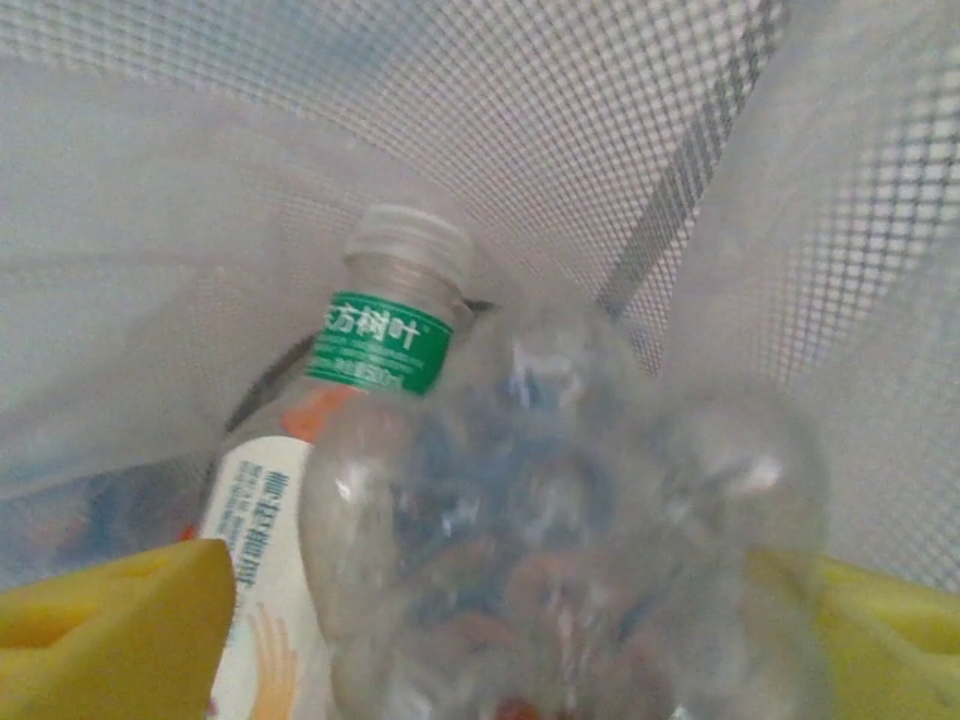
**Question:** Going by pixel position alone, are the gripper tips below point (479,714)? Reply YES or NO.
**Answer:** NO

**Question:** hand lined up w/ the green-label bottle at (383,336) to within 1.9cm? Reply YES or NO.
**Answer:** NO

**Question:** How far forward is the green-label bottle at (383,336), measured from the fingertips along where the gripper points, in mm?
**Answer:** 91

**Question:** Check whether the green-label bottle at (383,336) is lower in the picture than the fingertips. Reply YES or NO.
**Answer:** NO

